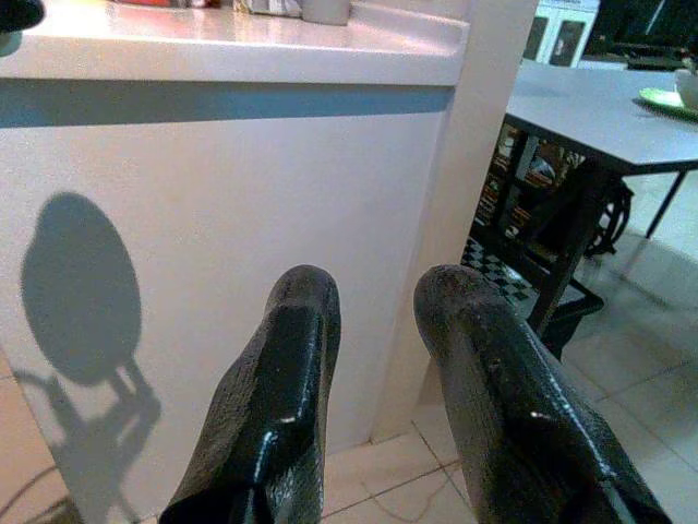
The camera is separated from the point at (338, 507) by 86.4cm.
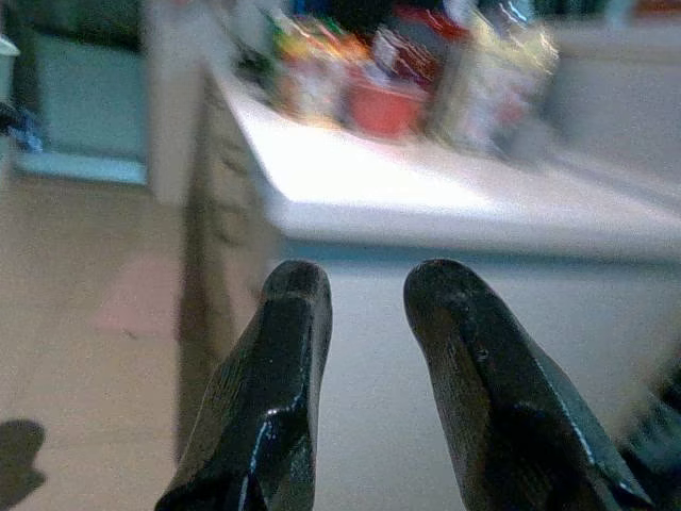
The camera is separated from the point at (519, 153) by 78.5cm.
